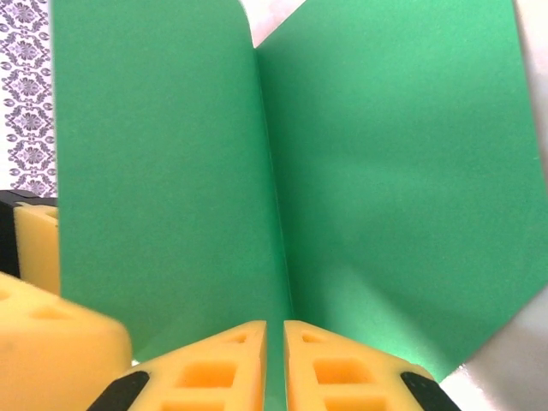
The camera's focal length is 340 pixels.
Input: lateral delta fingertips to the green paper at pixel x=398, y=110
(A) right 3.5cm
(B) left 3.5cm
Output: A
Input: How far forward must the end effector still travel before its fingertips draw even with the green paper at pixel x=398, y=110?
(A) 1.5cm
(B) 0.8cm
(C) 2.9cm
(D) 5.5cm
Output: C
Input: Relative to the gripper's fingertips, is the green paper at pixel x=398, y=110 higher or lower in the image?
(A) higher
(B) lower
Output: A
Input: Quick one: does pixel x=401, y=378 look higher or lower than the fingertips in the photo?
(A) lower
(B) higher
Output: A
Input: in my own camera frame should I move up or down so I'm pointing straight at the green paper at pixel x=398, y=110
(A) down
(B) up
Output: B
